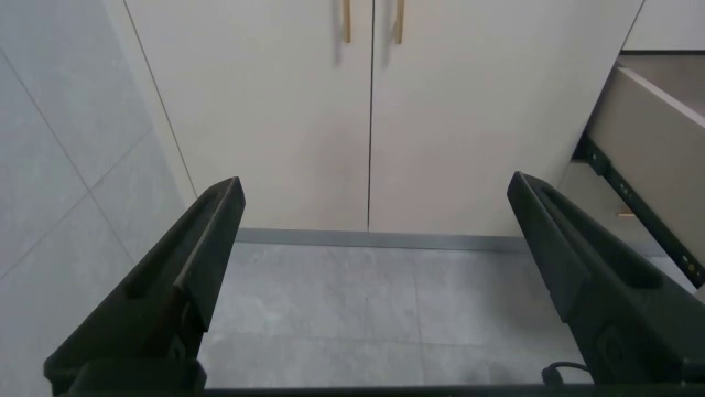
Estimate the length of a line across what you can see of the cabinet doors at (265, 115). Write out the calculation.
Actual size ≈ 38.5 cm
Edges: (167, 115), (369, 115)
Apparent size = 369 − 167 = 202 px
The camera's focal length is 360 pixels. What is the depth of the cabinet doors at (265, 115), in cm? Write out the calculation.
Distance from the camera = focal length × actual size ÷ apparent size = 360 × 38.5 ÷ 202 = 68.6 cm
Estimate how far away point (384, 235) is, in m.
0.950
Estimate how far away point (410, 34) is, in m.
0.562
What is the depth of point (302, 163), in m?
0.744
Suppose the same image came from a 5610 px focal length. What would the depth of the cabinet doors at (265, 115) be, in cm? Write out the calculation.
Distance from the camera = focal length × actual size ÷ apparent size = 5610 × 38.5 ÷ 202 = 1069.2 cm
